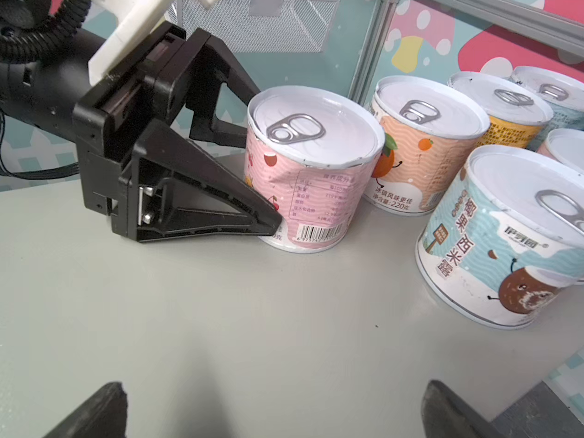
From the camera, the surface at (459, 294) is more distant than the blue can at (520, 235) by 0.031 m.
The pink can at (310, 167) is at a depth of 0.153 m.
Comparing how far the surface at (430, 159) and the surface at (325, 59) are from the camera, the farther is the surface at (325, 59).
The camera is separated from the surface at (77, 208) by 0.179 m.
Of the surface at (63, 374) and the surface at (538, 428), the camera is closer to the surface at (63, 374).
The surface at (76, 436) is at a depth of 0.067 m.
